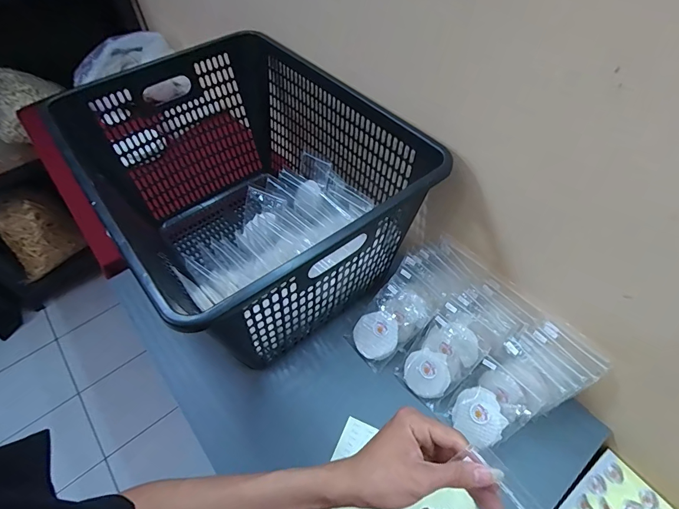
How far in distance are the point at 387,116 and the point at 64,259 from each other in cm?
183.6

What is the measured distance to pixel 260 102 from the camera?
862 mm

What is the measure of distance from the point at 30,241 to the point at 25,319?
37.3cm

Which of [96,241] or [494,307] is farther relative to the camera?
[96,241]

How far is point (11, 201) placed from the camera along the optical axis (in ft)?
5.158

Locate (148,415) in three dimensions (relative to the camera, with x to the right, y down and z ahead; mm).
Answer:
(-733, 616, 1519)

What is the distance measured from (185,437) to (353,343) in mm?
1162

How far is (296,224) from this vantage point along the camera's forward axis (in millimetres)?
744

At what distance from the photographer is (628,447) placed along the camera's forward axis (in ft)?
2.153

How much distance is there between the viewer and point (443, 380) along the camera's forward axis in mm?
624

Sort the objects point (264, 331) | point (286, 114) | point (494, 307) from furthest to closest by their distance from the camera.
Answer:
point (286, 114), point (494, 307), point (264, 331)

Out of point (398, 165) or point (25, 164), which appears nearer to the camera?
point (398, 165)

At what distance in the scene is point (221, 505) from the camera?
36.9 centimetres

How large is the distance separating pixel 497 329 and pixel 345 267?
0.831ft

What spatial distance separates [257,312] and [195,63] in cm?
54.3

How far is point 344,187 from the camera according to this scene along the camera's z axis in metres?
0.769

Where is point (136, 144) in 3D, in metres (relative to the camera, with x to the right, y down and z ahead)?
(-0.396, -0.214, 0.773)

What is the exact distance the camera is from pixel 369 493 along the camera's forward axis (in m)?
0.340

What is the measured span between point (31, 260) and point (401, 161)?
190.3cm

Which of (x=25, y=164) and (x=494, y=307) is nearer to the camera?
(x=494, y=307)

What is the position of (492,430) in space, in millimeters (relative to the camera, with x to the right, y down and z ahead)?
(220, 253, 571)

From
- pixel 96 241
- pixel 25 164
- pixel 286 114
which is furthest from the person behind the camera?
pixel 25 164

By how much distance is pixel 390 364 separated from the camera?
673 millimetres
